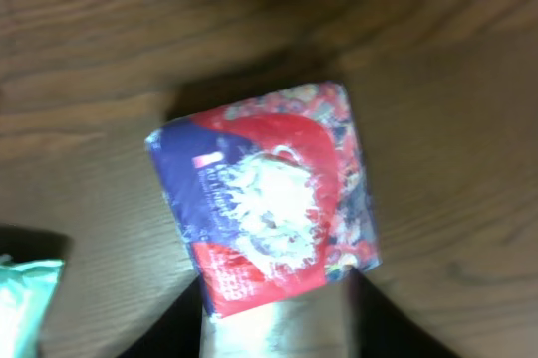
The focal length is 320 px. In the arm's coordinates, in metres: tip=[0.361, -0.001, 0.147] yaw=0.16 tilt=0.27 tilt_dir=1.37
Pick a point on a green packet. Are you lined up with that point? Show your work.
Green packet: pixel (2, 292)
Going straight down, the gripper lands at: (252, 211)
Error right in the image ≈ -0.165 m
Error up in the image ≈ -0.063 m
Image right, in the arm's axes = (cos(yaw), sin(yaw)) = (cos(0.16), sin(0.16)) = (0.987, 0.159)
Image up, in the arm's axes = (-sin(yaw), cos(yaw)) = (-0.159, 0.987)
Move = error right × image right + error up × image up = -0.165 × (0.987, 0.159) + (-0.063) × (-0.159, 0.987) = (-0.153, -0.088) m
Goal = tip + move = (0.361, -0.001) + (-0.153, -0.088) = (0.208, -0.089) m
Distance to move = √((-0.153)² + (-0.088)²) = 0.177 m
Lined up (within 0.02 m)? 0.177 ≥ 0.02, so no
